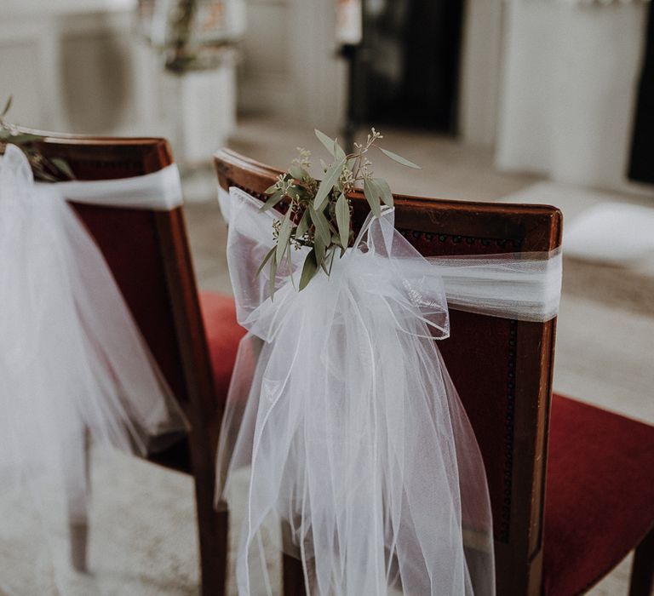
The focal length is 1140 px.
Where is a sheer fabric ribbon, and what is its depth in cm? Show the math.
Pixel: (491, 280)
Opposite edges: (223, 216), (558, 295)
Span in the image = sqrt((558 - 223)^2 + (295 - 216)^2) = 344 px
Physical span ≈ 43.1 cm
Depth = focal length * physical span / span in the image = 1140 * 43.1 / 344 = 142.8 cm
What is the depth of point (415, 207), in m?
1.448
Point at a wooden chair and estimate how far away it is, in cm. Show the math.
Pixel: (167, 315)
Opposite edges: (112, 141), (221, 591)
Span in the image = sqrt((221 - 112)^2 + (591 - 141)^2) = 463 px
Physical span ≈ 75.9 cm
Depth = focal length * physical span / span in the image = 1140 * 75.9 / 463 = 186.9 cm
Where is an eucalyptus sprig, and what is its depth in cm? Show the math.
Pixel: (323, 205)
Opposite edges: (270, 294), (379, 134)
Span in the image = sqrt((379 - 270)^2 + (294 - 134)^2) = 194 px
Physical span ≈ 24.8 cm
Depth = focal length * physical span / span in the image = 1140 * 24.8 / 194 = 145.7 cm
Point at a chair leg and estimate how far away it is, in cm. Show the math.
Pixel: (77, 497)
Opposite edges: (77, 570), (81, 431)
Span in the image = sqrt((81 - 77)^2 + (570 - 431)^2) = 139 px
Physical span ≈ 25.1 cm
Depth = focal length * physical span / span in the image = 1140 * 25.1 / 139 = 205.9 cm
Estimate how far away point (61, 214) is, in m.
1.848
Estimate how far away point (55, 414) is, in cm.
194.8
